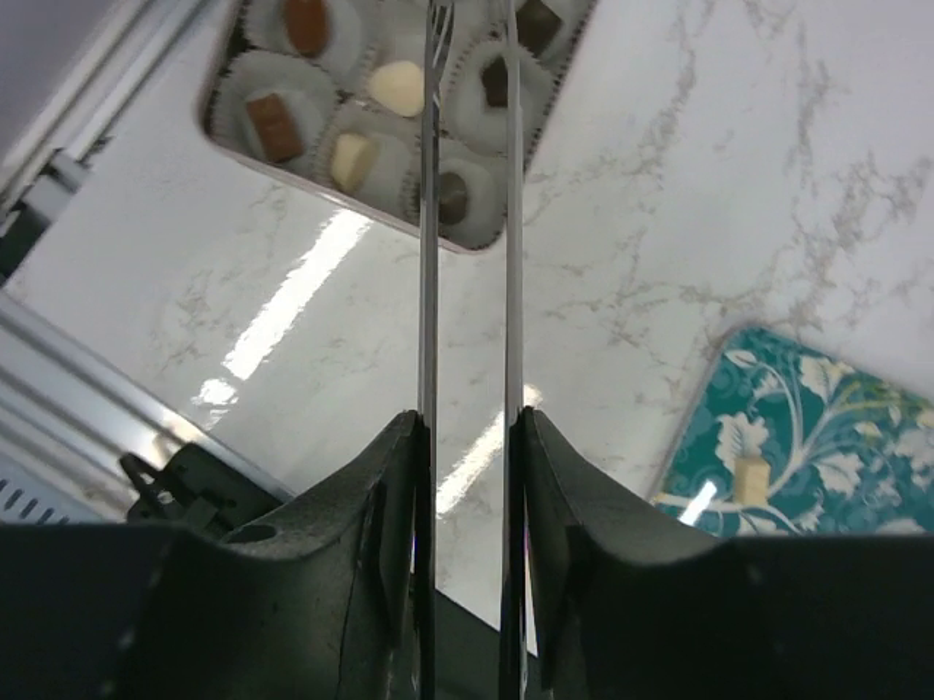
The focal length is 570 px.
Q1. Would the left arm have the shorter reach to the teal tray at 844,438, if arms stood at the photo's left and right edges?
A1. No

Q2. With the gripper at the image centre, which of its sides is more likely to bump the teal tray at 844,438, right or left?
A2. Right

